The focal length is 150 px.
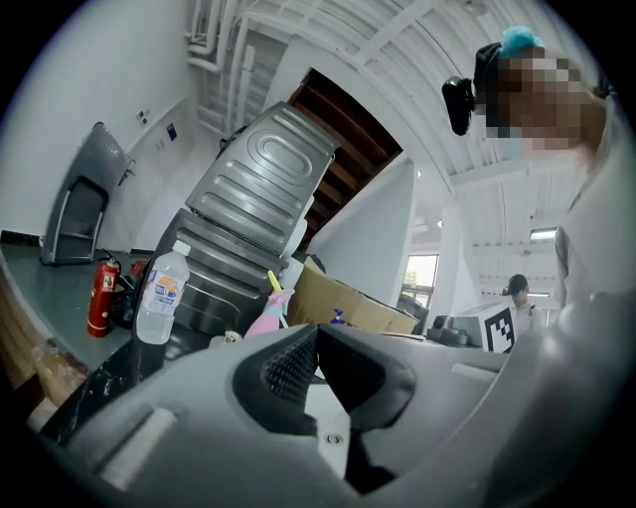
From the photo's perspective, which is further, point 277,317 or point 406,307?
point 406,307

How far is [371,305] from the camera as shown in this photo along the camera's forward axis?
0.548 m

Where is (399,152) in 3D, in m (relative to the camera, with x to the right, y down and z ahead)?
(0.933, -1.136, 1.393)

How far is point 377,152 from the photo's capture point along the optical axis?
1.475 meters

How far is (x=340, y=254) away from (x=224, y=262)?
1404mm

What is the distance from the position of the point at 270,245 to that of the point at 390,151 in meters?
1.791

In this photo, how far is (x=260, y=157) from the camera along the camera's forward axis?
627mm

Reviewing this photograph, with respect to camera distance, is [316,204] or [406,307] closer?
[406,307]

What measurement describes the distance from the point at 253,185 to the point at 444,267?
6.624 feet

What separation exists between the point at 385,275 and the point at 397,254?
7.80 inches

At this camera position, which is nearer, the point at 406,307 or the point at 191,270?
the point at 191,270

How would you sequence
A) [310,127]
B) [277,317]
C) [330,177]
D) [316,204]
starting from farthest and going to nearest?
1. [316,204]
2. [330,177]
3. [310,127]
4. [277,317]

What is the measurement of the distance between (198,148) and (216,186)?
2.650 m

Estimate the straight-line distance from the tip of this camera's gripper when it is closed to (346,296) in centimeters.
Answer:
48.7

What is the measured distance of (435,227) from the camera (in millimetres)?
2126

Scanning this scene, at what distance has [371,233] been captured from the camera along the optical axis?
4.912ft

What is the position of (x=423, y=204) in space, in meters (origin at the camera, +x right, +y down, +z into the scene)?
(1.528, -0.677, 1.846)

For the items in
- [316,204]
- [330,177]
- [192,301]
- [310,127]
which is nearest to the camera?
[192,301]

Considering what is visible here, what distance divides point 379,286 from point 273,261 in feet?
2.862

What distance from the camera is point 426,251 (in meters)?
2.548

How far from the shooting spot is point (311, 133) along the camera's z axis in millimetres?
763

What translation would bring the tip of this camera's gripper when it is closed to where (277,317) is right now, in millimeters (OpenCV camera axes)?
(-106, 107, 230)

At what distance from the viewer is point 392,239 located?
1236 mm

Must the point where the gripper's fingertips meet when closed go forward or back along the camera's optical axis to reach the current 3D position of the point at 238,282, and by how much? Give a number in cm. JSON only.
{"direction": "forward", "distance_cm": 47.0}

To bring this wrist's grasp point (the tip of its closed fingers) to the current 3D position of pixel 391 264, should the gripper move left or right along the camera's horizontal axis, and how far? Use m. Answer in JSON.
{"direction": "right", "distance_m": 0.581}

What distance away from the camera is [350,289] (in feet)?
1.866

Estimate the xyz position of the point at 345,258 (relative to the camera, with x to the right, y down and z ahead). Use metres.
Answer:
(0.309, 0.079, 1.673)
